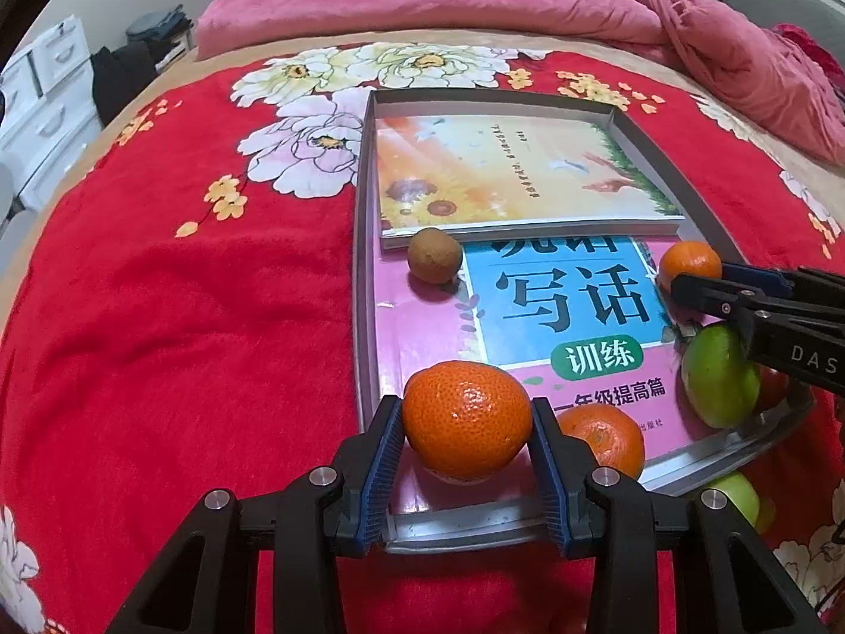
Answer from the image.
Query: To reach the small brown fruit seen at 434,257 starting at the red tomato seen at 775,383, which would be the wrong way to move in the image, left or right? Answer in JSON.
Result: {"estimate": "right"}
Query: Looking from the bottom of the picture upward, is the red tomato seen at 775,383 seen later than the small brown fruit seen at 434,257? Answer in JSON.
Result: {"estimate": "no"}
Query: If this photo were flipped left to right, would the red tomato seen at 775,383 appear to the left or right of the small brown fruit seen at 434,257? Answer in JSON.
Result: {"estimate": "left"}
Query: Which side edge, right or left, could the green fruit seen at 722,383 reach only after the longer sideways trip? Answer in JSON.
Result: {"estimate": "left"}
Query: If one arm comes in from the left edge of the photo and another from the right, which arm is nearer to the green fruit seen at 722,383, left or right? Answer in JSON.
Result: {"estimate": "right"}
